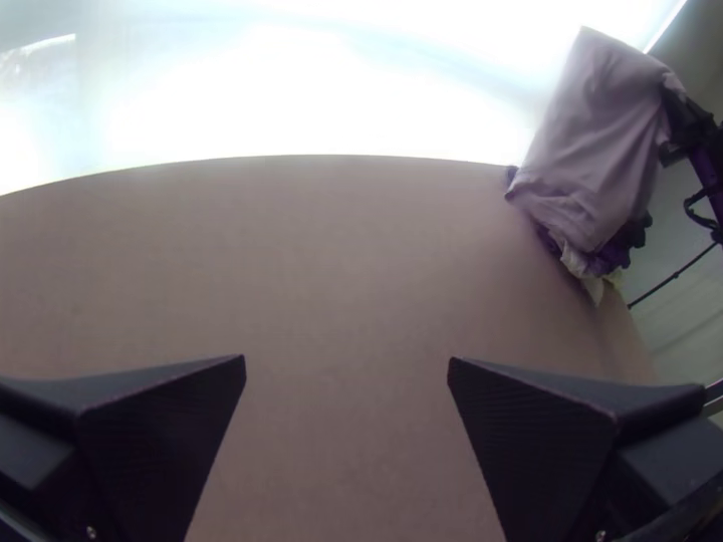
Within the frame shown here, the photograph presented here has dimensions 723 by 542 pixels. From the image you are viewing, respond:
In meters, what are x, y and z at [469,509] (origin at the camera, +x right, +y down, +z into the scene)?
(0.122, 0.261, 0.302)

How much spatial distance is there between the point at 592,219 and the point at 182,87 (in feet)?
2.386

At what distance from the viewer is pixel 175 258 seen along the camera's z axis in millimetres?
328

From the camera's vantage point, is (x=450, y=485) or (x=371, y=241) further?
(x=371, y=241)

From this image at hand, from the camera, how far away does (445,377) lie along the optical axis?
1.254ft

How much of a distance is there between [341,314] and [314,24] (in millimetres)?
438

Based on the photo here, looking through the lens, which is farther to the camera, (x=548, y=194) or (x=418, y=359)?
(x=548, y=194)

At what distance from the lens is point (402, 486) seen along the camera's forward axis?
294 mm

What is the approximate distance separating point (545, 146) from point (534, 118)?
34.9 cm

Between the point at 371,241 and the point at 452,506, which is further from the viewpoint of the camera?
the point at 371,241

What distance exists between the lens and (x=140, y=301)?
0.289 m

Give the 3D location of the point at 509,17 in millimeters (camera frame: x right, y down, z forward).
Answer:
(309, -517, 519)

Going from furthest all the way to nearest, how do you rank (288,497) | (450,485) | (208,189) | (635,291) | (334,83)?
1. (635,291)
2. (334,83)
3. (208,189)
4. (450,485)
5. (288,497)

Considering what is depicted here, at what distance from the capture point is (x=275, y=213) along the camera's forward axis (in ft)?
1.349

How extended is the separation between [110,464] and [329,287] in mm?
345

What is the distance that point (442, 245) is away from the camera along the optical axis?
500mm

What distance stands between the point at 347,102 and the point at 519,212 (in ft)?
1.329

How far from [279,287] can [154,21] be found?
41.1 cm

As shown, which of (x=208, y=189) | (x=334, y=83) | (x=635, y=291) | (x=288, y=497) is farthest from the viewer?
(x=635, y=291)

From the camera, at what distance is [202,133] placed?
0.504 meters

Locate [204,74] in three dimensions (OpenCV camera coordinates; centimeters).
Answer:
(-23.5, -30.2, 42.8)

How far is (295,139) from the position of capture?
60.8cm

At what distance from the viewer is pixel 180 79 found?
413 mm
